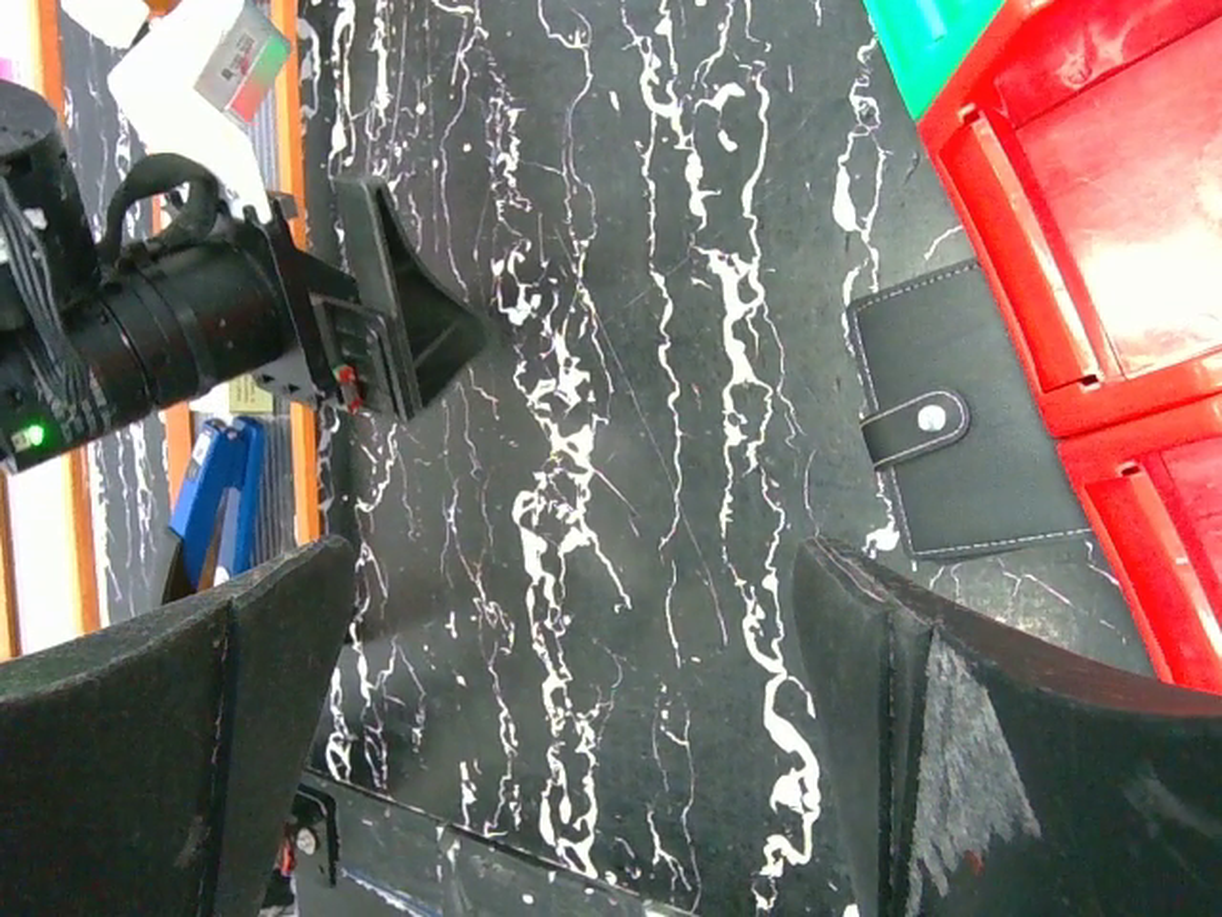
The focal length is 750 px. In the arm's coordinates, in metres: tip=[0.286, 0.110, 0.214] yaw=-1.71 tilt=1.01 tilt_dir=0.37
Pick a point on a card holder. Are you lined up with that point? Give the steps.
Card holder: pixel (961, 447)
Where the gripper would land if lowered straight down: (875, 487)
Error right in the image ≈ 0.037 m
Error up in the image ≈ 0.017 m
Image right, in the arm's axes = (cos(yaw), sin(yaw)) = (cos(-1.71), sin(-1.71)) = (-0.139, -0.990)
Image up, in the arm's axes = (-sin(yaw), cos(yaw)) = (0.990, -0.139)
Move = error right × image right + error up × image up = 0.037 × (-0.139, -0.990) + 0.017 × (0.990, -0.139) = (0.012, -0.039) m
Target = tip + move = (0.286, 0.110) + (0.012, -0.039) = (0.298, 0.071) m
Distance to move = √(0.012² + (-0.039)²) = 0.041 m
Lined up (within 0.02 m)? 0.041 ≥ 0.02, so no
